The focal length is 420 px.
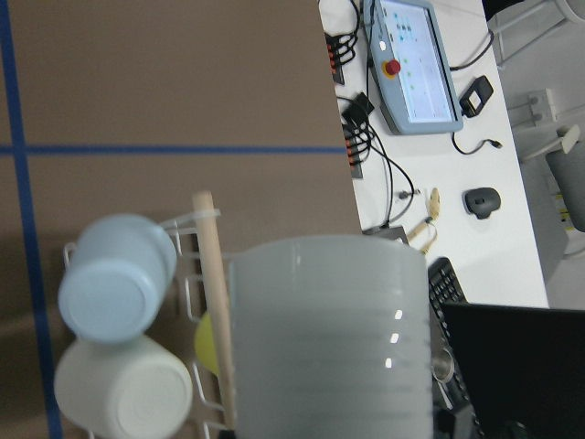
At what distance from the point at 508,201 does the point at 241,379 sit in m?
1.063

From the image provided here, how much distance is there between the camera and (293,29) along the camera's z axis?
0.587 m

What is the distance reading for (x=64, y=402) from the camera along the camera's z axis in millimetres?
277

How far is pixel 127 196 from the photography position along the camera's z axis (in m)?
0.427

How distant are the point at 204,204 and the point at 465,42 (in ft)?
3.183

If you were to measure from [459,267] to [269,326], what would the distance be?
853mm

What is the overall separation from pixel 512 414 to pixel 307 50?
0.585 metres

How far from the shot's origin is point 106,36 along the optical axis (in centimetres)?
44.0

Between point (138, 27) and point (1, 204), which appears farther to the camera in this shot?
point (138, 27)

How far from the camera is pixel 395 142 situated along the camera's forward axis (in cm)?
82.9

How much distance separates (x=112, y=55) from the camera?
440mm

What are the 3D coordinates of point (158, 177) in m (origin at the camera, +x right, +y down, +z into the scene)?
(-0.143, -0.043, 0.448)

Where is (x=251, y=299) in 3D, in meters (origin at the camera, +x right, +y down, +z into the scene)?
(-0.011, 0.022, 0.115)

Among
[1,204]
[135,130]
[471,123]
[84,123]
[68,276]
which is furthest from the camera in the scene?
[471,123]

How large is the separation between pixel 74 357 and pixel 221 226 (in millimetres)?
229

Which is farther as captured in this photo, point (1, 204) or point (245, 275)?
point (1, 204)

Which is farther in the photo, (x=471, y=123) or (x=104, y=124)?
(x=471, y=123)

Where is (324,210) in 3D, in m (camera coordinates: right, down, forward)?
(0.042, -0.010, 0.568)

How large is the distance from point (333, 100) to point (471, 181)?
498 millimetres

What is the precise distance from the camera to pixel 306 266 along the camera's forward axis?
0.355 ft

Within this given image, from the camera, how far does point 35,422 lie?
14.02 inches

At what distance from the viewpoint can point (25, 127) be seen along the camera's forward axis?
38.5 centimetres

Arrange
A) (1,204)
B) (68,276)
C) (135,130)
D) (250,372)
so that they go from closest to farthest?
(250,372)
(68,276)
(1,204)
(135,130)
